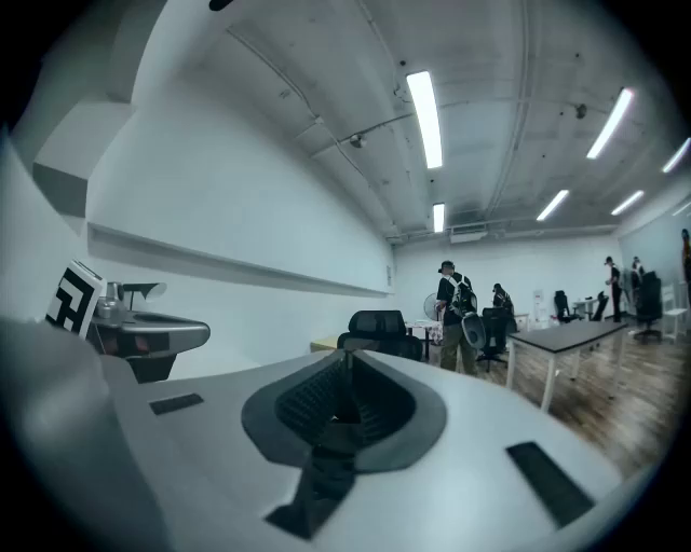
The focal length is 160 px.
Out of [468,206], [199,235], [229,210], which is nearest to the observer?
[199,235]

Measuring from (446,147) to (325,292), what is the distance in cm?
278.9

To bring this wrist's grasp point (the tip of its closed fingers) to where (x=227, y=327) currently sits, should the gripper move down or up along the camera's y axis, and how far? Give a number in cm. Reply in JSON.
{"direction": "down", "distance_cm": 34.3}

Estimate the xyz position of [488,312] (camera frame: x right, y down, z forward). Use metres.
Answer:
(2.075, 0.556, 1.917)

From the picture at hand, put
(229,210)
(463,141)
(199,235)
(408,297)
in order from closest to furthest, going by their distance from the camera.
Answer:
(199,235), (229,210), (463,141), (408,297)

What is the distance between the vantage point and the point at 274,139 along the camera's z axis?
1.37m

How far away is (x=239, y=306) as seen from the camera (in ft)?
3.72

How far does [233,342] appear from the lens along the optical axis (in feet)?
3.42

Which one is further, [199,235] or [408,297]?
[408,297]

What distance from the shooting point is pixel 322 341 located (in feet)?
6.03

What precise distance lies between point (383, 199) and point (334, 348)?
109.49 inches

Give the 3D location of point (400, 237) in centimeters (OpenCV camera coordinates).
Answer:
(147.5, -102.8, 437.1)

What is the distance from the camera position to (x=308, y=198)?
179.2 cm

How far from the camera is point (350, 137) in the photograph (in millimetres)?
1459

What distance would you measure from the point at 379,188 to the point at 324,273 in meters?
2.00

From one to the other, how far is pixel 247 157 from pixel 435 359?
410.9 cm

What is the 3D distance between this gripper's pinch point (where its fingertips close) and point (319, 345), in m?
1.79

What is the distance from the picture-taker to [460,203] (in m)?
3.07

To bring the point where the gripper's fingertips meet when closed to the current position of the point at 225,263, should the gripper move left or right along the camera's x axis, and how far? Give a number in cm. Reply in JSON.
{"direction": "left", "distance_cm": 92.3}

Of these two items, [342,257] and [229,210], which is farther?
[342,257]

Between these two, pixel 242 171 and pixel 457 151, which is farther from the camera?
pixel 457 151

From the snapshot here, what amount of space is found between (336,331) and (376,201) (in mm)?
2439

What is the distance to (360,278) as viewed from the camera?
2.73 m

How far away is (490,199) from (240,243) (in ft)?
15.02

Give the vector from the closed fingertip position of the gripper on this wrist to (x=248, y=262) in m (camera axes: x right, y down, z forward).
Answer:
(-0.746, -0.144, 1.028)

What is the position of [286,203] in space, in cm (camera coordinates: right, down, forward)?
(-60.8, -71.6, 150.3)

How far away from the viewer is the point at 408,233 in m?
4.06
